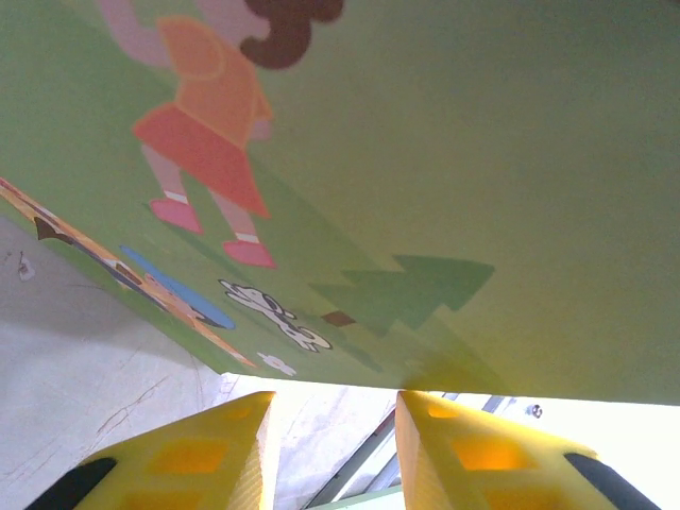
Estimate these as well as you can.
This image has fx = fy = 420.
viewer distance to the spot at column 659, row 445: 40 cm
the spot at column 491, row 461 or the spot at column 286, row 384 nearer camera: the spot at column 491, row 461
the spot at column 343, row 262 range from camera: 7 cm
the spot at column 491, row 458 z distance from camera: 7 cm
